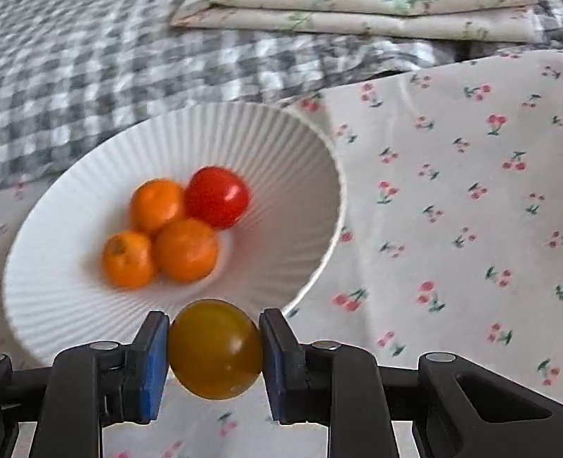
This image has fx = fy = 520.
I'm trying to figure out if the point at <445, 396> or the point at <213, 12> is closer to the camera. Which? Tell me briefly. The point at <445, 396> is closest.
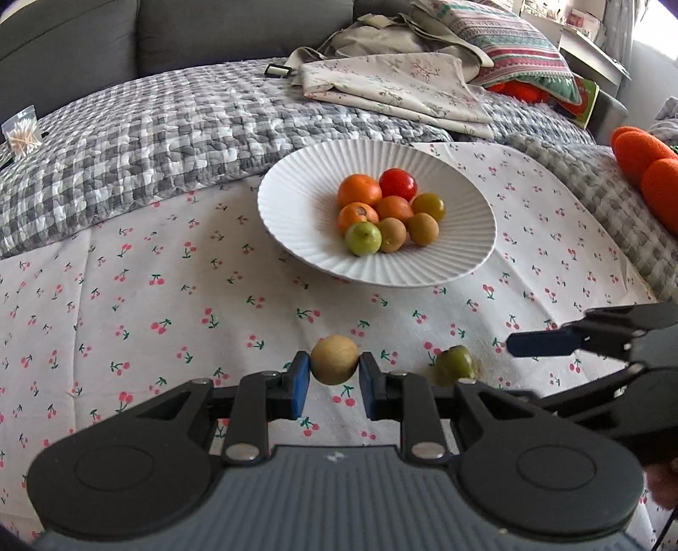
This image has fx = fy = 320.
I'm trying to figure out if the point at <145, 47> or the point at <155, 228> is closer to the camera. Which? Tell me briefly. The point at <155, 228> is closest.
